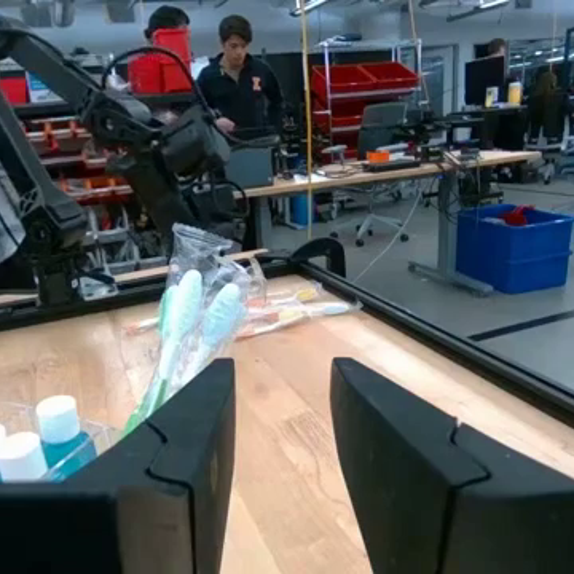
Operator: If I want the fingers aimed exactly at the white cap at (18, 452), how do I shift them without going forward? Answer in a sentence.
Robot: Lining up the fingers on the white cap at (18, 452) means moving them 11.7 cm to the left and 10.8 cm down.
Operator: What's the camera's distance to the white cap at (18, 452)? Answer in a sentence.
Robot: From the viewpoint of this photo, the white cap at (18, 452) is 25.2 cm away.
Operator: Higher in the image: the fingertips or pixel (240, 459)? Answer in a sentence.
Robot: The fingertips are higher in the image.
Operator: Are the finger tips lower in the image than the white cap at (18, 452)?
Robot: No.
